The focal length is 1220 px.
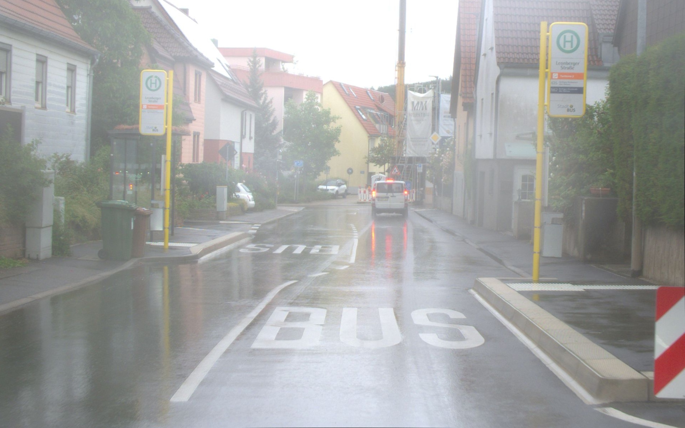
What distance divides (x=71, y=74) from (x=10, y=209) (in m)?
12.3

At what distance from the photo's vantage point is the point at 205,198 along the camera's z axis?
47.6 m

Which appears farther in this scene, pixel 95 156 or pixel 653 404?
pixel 95 156

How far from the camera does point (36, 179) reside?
20.3 meters

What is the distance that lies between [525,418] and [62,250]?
15272 mm

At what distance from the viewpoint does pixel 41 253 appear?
2117 centimetres

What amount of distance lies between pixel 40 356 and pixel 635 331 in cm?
1461

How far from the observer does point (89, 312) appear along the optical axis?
25296mm

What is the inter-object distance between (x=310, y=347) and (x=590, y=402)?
389 centimetres

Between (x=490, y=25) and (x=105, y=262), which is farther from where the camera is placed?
(x=490, y=25)

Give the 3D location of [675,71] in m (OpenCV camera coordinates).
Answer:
(4.34, -1.78, 15.85)

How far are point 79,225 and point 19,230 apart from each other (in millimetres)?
2274

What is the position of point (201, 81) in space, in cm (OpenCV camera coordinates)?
(-618, -568, 5433)

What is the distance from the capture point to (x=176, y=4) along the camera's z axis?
6475 centimetres

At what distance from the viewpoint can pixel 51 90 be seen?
3014 centimetres

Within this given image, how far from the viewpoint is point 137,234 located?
22.5m

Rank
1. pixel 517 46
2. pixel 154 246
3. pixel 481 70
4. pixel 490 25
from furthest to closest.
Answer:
pixel 481 70
pixel 490 25
pixel 517 46
pixel 154 246

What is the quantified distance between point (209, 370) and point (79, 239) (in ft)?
43.7

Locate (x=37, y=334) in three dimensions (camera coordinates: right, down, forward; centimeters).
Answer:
(-515, 210, 2079)

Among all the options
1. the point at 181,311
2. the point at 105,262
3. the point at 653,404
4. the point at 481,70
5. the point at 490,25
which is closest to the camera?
the point at 653,404

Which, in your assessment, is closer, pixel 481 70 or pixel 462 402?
pixel 462 402

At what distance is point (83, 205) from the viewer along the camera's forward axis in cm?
2559

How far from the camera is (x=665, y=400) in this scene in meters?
8.13
